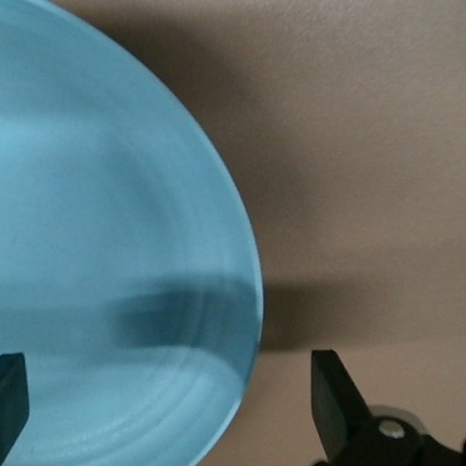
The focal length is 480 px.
Need depth of the blue plate at pixel (13, 192) from the camera. Answer in centimetres. Roughly 16.0 cm.
how much do i slide the jaws over and up or down so they're lined up on the blue plate at pixel (13, 192)
Answer in centimetres. Left by 5.2 cm / up by 5.7 cm.
